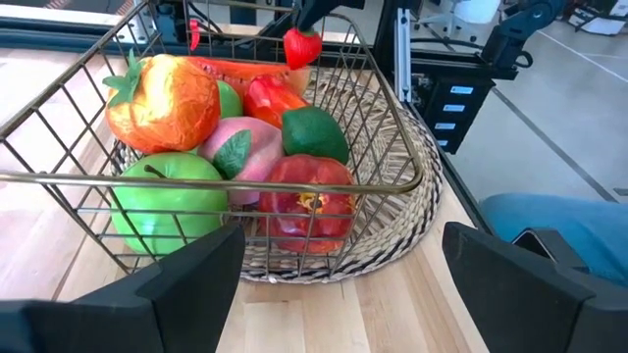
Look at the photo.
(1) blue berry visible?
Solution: Nope.
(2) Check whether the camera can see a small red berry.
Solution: Yep.
